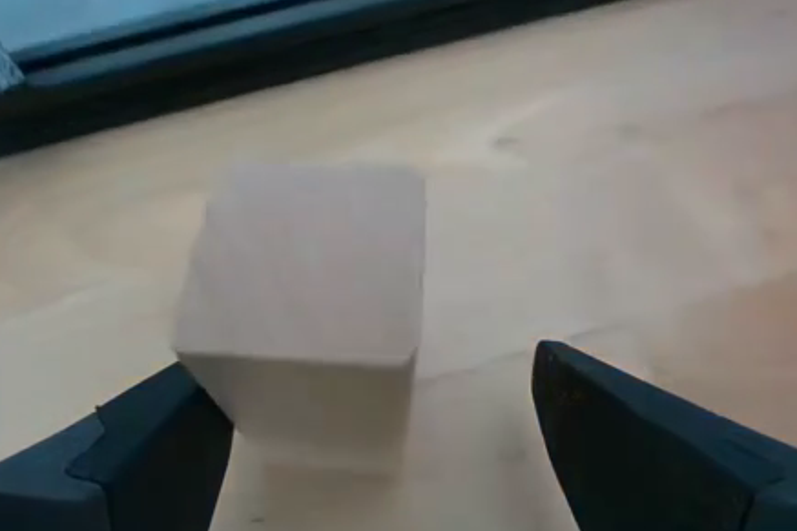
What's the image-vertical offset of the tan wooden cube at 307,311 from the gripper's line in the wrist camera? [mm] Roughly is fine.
Up: 26 mm
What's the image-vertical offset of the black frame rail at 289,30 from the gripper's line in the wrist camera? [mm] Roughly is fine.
Up: 63 mm
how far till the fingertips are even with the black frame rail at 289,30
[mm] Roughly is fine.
82 mm
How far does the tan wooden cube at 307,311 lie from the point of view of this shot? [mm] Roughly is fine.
72 mm
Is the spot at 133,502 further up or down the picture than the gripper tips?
Down
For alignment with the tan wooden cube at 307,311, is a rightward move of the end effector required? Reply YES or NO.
NO
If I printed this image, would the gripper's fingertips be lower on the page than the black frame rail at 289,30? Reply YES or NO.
YES
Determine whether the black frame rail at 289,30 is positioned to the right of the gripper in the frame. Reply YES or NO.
NO
